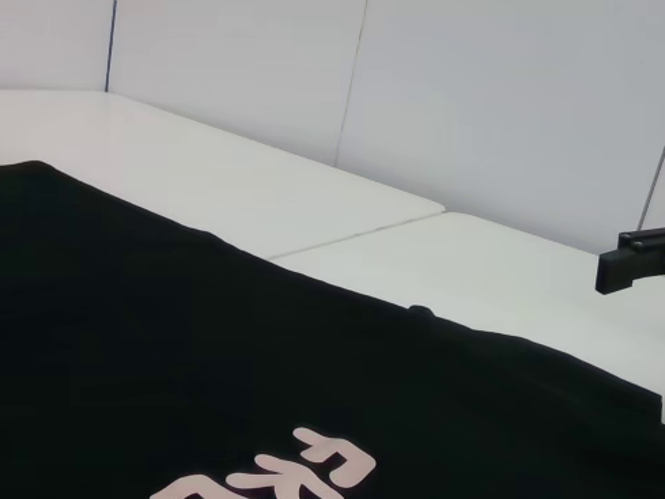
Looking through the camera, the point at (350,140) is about 95.6 centimeters away.
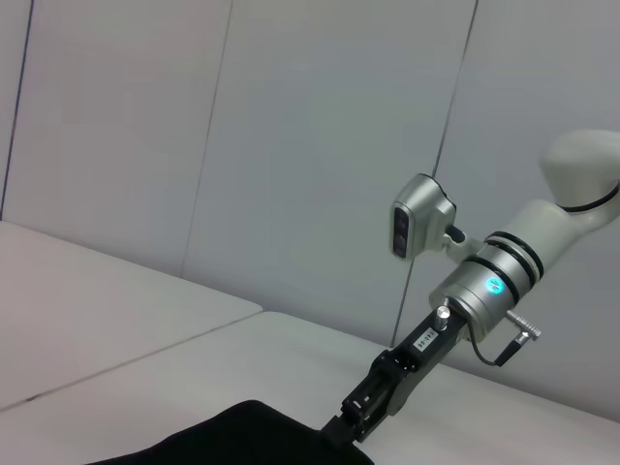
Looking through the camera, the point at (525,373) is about 75.9 centimeters away.
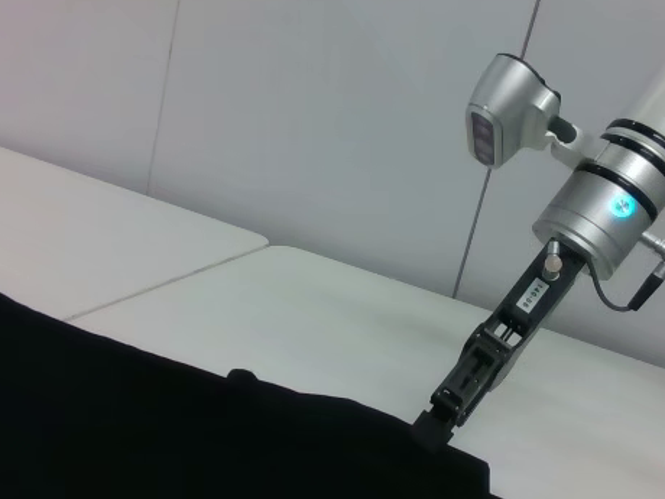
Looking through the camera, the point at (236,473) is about 45.6 centimeters away.
